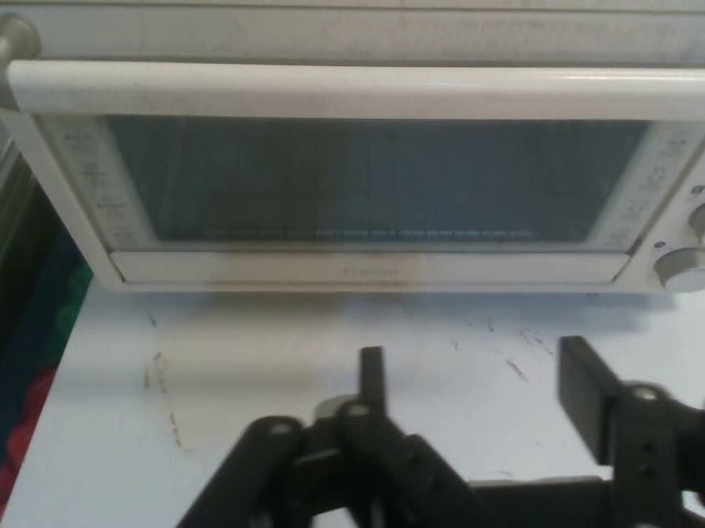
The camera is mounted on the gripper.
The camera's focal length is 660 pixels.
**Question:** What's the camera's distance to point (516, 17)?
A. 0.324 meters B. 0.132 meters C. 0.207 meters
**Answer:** A.

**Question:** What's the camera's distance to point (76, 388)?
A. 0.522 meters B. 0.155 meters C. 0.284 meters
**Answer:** A.

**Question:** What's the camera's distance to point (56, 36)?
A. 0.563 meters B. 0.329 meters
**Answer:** B.

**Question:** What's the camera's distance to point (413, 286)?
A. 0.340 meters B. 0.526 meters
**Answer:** B.

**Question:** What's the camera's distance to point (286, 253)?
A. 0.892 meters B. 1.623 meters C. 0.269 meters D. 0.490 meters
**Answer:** D.

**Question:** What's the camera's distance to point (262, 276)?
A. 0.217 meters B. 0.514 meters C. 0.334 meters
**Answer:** B.

